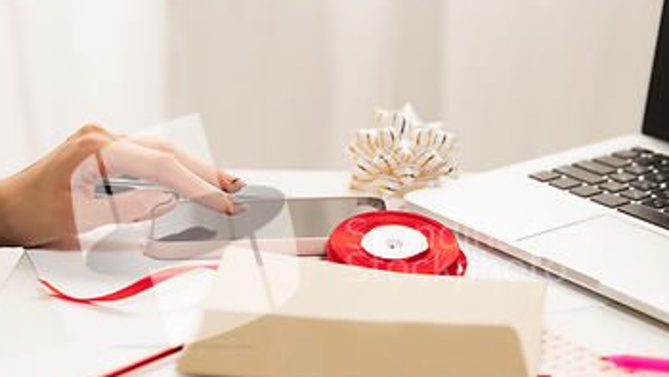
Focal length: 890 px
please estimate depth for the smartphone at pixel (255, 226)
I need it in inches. 27.0 in
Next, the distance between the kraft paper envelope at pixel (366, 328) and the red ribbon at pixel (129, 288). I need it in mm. 181 mm
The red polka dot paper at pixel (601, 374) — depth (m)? 0.532 m
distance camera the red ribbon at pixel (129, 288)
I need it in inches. 24.4 in
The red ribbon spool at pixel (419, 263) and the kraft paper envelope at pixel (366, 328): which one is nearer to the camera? The kraft paper envelope
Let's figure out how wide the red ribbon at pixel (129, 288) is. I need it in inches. 0.3 in
